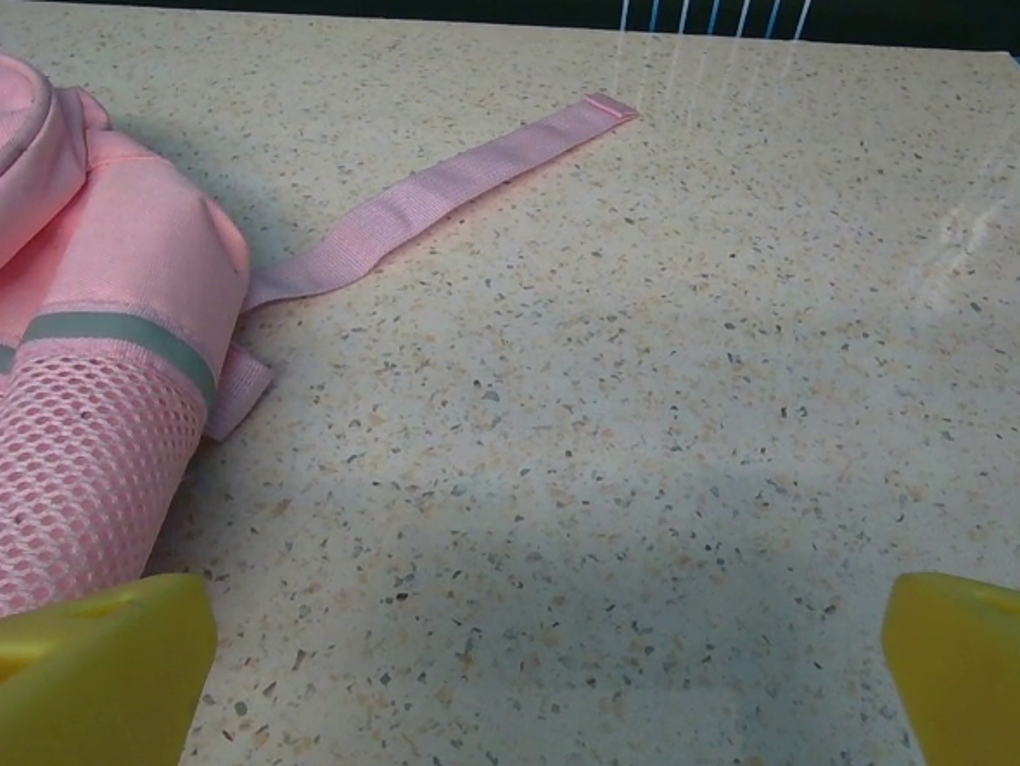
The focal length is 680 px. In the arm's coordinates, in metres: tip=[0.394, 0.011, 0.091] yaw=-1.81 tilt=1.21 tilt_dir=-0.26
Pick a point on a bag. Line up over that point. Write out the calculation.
Bag: at (116, 282)
Where the gripper would land: (526, 754)
Offset right in the picture: about -0.108 m
Offset up in the picture: about 0.091 m
Picture right, in the arm's axes = (cos(yaw), sin(yaw)) = (cos(-1.81), sin(-1.81)) = (-0.237, -0.972)
Picture up, in the arm's axes = (-sin(yaw), cos(yaw)) = (0.972, -0.237)
Move = offset right * picture right + offset up * picture up = -0.108 * (-0.237, -0.972) + 0.091 * (0.972, -0.237) = (0.114, 0.083) m
New position = tip + move = (0.394, 0.011) + (0.114, 0.083) = (0.508, 0.094) m
Length of the move = sqrt(0.114^2 + 0.083^2) = 0.141 m
Lined up to begin with (within 0.02 m)? 0.141 >= 0.02, so no
